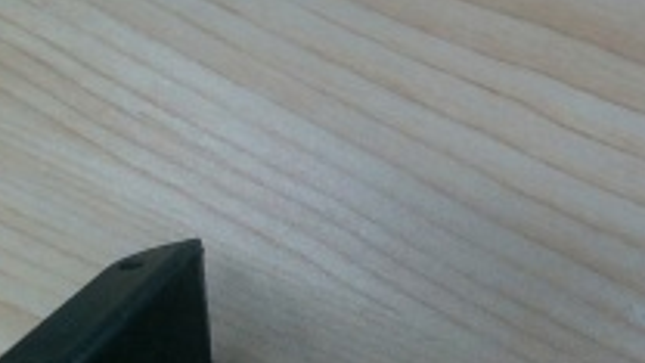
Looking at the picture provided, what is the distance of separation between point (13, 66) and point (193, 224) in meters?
0.06

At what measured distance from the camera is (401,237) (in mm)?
113

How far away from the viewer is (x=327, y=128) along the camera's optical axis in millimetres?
127

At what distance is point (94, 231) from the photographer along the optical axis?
0.398 feet

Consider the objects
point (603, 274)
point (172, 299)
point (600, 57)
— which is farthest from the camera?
point (600, 57)

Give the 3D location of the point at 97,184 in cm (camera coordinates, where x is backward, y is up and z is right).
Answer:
(-12.7, -0.1, -3.9)

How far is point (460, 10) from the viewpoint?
0.458 feet

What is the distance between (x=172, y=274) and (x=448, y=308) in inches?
1.76

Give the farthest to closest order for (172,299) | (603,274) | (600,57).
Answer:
(600,57) → (603,274) → (172,299)

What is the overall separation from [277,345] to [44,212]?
0.05 meters

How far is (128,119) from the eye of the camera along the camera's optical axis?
134mm

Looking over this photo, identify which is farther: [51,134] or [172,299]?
[51,134]

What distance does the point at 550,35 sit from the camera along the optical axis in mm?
133

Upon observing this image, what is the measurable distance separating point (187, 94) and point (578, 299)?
0.268ft

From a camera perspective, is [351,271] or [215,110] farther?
[215,110]

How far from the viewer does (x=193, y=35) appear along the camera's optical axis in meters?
0.14

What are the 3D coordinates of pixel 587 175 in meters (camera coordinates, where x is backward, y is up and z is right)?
(-0.115, 0.001, 0.047)

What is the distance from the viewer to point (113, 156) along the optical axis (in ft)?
0.42

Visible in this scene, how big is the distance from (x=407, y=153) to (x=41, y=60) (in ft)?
0.25

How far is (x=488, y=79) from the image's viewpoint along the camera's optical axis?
12.9cm

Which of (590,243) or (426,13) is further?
(426,13)

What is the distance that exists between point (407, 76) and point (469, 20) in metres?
0.02

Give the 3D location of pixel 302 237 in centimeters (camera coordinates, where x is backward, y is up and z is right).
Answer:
(-11.6, -1.0, -0.3)
